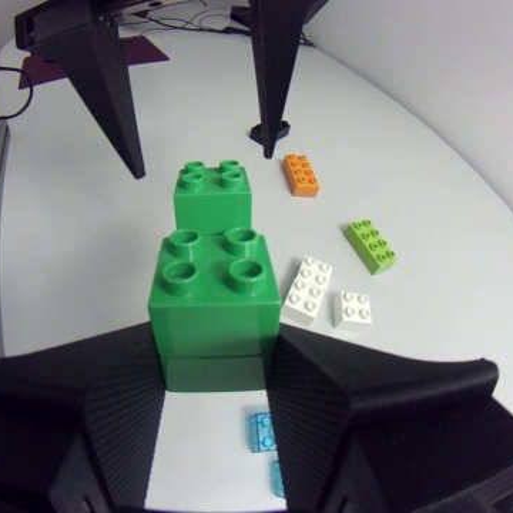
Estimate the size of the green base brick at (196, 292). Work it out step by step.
Actual span ≈ 3.0 cm
Endpoints: (151, 292), (277, 292)
Span in the image = 277 − 151 = 126 px
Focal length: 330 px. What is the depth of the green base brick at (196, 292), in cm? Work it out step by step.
Distance = focal length × actual span ÷ span in the image = 330 × 3.0 ÷ 126 = 7.9 cm
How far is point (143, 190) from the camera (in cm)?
37.2
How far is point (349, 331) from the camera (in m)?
0.29
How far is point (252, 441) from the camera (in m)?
0.21
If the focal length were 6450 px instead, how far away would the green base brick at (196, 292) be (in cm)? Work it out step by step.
Distance = focal length × actual span ÷ span in the image = 6450 × 3.0 ÷ 126 = 153.6 cm
